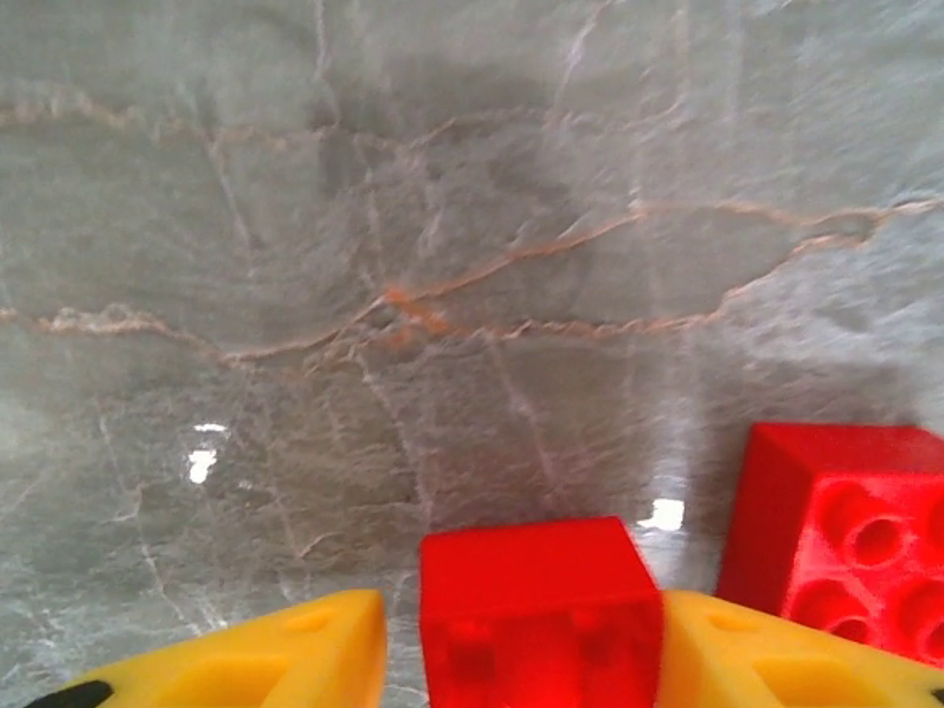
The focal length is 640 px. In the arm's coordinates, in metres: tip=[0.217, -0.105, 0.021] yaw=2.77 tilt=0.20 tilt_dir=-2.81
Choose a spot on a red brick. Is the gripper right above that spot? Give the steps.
Red brick: pixel (541, 641)
Where the gripper would land: (516, 620)
Offset right in the image ~ 0.003 m
Offset up in the image ~ 0.004 m
Image right, in the arm's axes = (cos(yaw), sin(yaw)) = (cos(2.77), sin(2.77)) = (-0.932, 0.363)
Image up, in the arm's axes = (-sin(yaw), cos(yaw)) = (-0.363, -0.932)
Move = offset right * image right + offset up * image up = 0.003 * (-0.932, 0.363) + 0.004 * (-0.363, -0.932) = (-0.004, -0.003) m
New position = tip + move = (0.217, -0.105) + (-0.004, -0.003) = (0.213, -0.108) m
Distance to move = sqrt((-0.004)**2 + (-0.003)**2) = 0.005 m
Lined up (within 0.02 m)? 0.005 < 0.02, so yes
